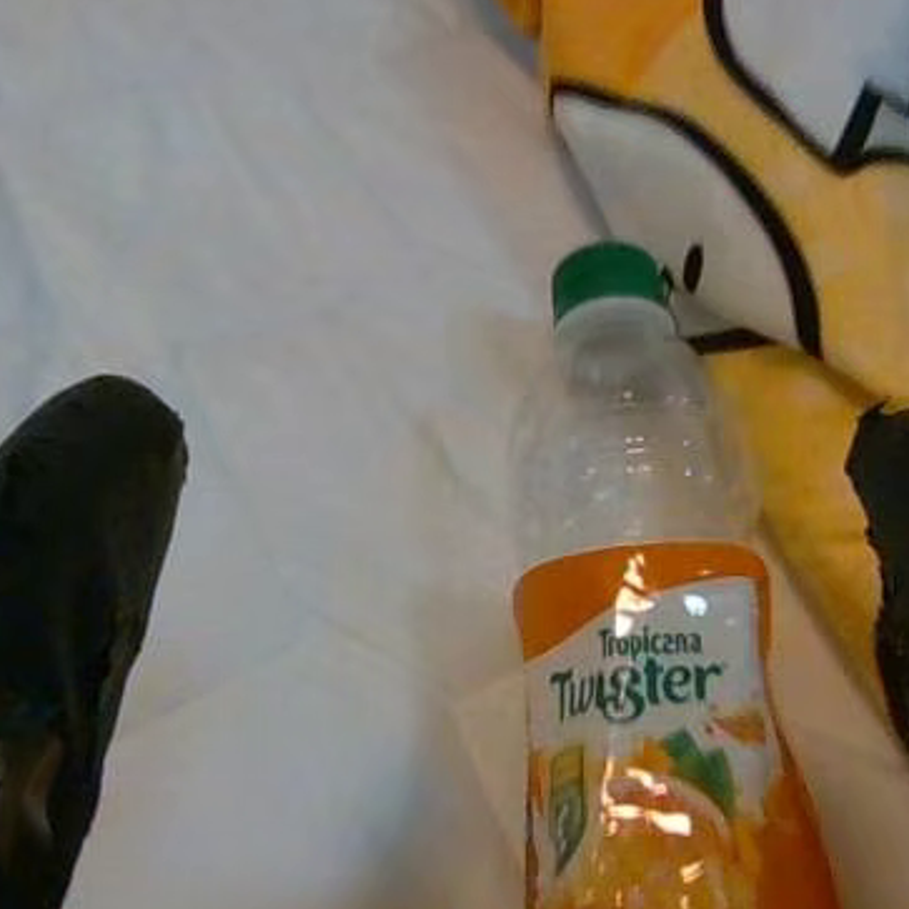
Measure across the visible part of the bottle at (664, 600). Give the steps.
Real size ≈ 4.9 cm
Endpoints: (516, 605), (769, 598)
Size in the image = √((769 - 516)² + (605 - 598)²) = 253 px
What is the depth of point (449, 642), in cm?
22.6
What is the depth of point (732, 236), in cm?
25.0
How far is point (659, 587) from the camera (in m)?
0.189
